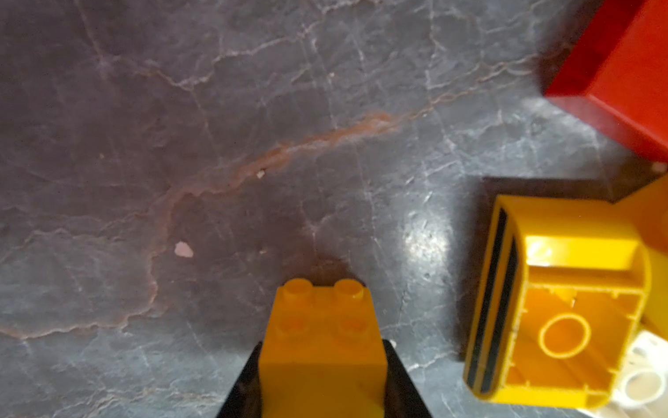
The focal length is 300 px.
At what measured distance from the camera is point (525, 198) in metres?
0.091

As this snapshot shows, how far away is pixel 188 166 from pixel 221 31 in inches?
1.56

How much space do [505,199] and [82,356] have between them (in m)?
0.163

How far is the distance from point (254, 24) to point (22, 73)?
74mm

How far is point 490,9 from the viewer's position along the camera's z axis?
80 mm

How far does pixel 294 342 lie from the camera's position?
82 mm

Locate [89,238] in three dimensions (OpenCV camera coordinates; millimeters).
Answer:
(-86, 10, 101)

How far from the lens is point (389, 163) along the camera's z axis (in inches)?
3.67

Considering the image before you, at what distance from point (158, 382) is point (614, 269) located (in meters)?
0.157

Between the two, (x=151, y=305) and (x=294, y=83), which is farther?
(x=151, y=305)

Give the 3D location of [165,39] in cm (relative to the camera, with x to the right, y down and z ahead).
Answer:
(-4.9, -4.6, 8.2)

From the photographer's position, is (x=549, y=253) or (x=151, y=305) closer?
(x=549, y=253)

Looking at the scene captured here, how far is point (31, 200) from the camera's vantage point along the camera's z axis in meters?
0.097

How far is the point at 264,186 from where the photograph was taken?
3.76 inches

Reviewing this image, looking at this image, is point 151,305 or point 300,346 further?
point 151,305

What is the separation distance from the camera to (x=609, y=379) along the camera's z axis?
8.9 cm

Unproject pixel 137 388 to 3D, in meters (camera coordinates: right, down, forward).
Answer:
(-0.080, 0.068, 0.121)

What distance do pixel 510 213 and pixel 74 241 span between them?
142mm

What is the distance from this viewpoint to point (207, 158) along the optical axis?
0.304ft

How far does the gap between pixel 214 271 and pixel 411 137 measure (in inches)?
3.10

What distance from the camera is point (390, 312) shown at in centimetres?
10.9
